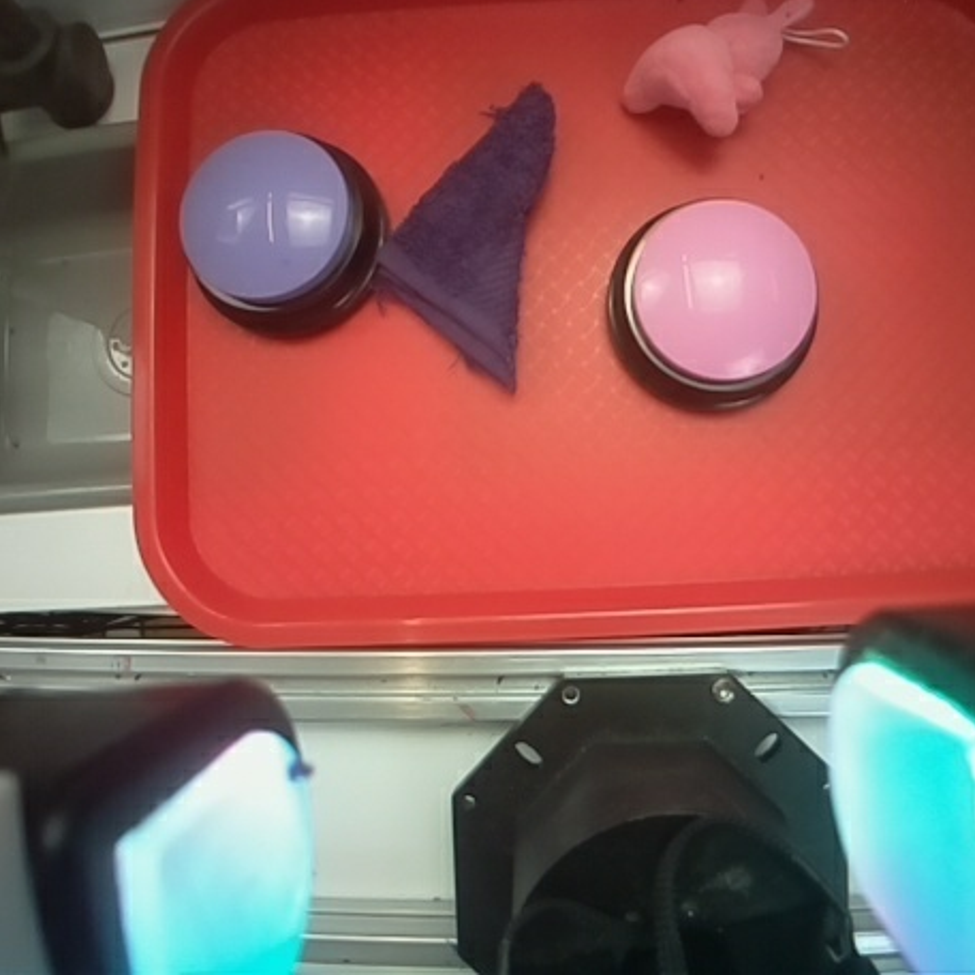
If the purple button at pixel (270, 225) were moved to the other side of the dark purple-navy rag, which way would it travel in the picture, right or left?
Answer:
right
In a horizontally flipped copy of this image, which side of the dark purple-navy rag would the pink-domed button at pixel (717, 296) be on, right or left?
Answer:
left
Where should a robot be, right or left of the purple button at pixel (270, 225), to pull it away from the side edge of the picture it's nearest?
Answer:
right
